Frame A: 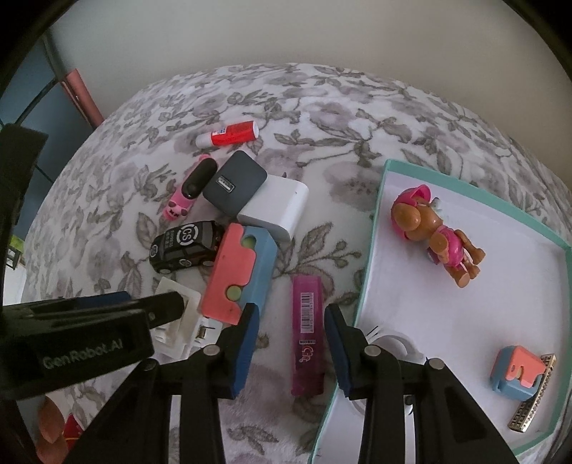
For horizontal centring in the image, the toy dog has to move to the left.
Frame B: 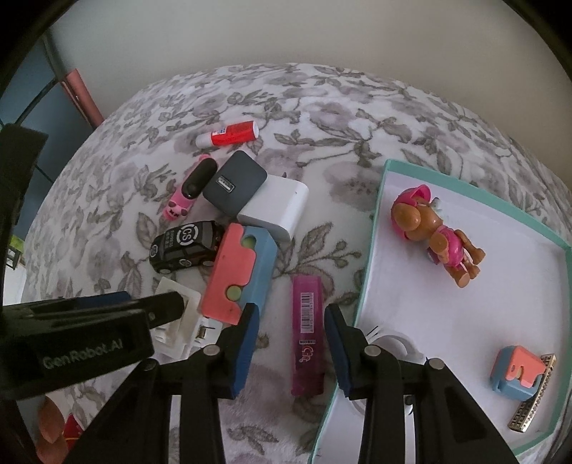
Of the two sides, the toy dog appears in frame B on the right.
